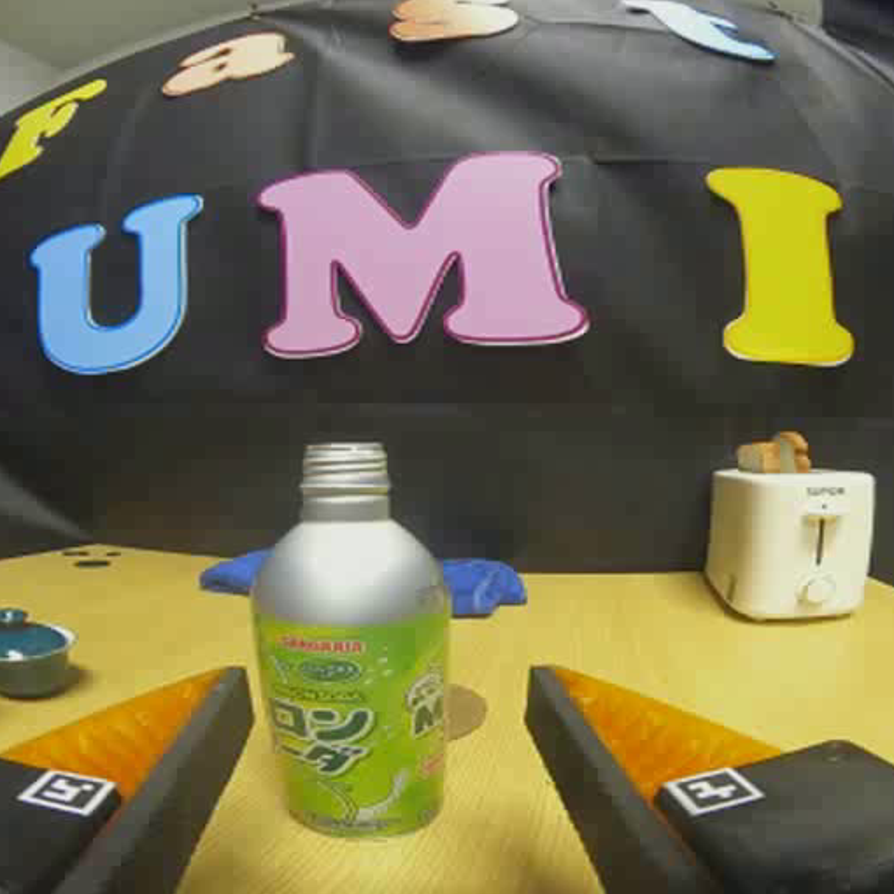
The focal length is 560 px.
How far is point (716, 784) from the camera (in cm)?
6.8
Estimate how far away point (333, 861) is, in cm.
17.9
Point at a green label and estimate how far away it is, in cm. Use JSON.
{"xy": [353, 675], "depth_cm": 18.2}
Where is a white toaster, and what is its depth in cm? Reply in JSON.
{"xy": [787, 523], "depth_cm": 40.7}
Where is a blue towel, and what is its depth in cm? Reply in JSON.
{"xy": [484, 584], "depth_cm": 57.1}
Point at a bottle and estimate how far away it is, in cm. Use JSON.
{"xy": [353, 596], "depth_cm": 18.2}
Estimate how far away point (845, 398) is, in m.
0.527
